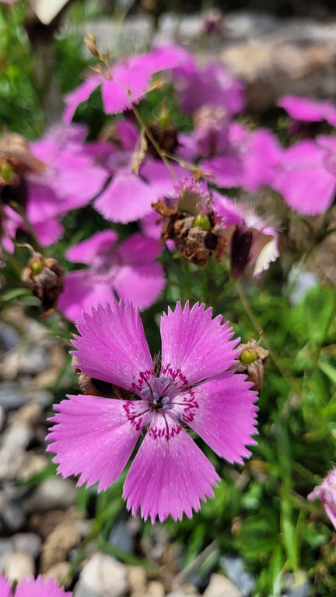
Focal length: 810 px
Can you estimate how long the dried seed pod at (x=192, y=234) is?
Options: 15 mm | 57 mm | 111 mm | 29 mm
15 mm
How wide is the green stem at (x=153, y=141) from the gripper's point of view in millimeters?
1 mm
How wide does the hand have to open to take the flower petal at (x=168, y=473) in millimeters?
14 mm
